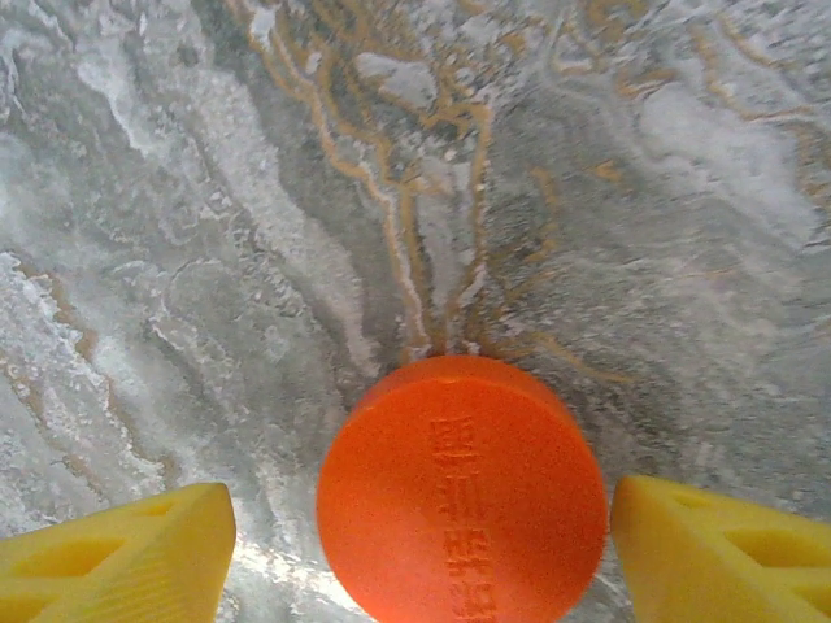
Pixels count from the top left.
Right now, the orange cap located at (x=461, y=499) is 0.013 m from the gripper tips.
